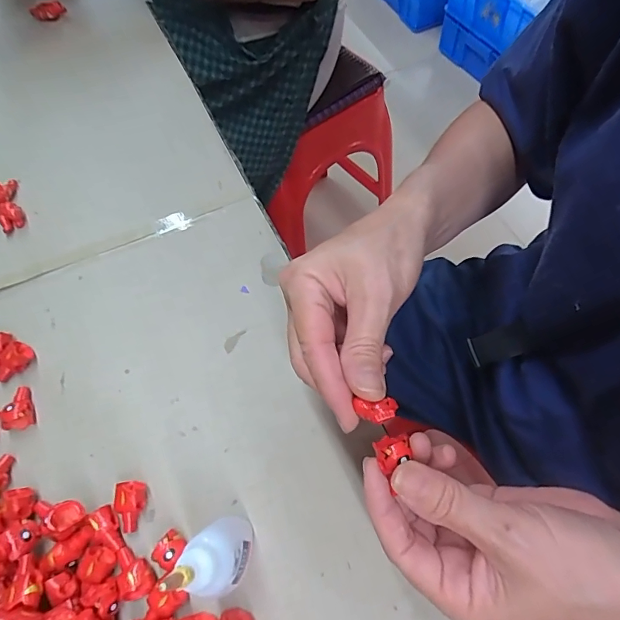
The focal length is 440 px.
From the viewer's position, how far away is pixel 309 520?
24.6 centimetres

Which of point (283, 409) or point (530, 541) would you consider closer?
point (530, 541)

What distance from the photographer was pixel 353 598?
0.226m

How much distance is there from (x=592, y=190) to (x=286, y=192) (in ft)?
1.878

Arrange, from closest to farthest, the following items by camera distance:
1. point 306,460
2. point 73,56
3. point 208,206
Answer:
point 306,460
point 73,56
point 208,206

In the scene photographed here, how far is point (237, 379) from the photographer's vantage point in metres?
0.283

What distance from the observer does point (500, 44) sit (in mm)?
1285

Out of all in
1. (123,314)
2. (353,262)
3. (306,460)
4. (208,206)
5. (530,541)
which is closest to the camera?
(530,541)

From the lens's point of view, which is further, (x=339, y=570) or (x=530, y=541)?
(x=339, y=570)

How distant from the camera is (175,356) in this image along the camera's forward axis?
295 millimetres

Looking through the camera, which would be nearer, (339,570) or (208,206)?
(339,570)

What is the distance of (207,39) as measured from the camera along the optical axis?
534 millimetres

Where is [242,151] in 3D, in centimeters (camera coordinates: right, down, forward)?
(-10.3, -24.3, 67.3)

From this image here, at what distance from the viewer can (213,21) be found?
52.8cm

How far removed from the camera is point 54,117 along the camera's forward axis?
54.4cm

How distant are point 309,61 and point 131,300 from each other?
0.462 metres

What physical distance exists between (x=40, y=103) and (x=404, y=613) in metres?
0.625

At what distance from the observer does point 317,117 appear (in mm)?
711

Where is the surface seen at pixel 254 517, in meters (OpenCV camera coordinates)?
(-0.031, 0.116, 0.244)

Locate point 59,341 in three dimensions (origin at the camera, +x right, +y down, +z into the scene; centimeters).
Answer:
(-17.1, 2.1, 30.0)

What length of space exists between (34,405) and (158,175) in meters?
0.445

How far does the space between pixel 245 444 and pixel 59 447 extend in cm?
11.4

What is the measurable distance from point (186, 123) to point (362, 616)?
1.889ft
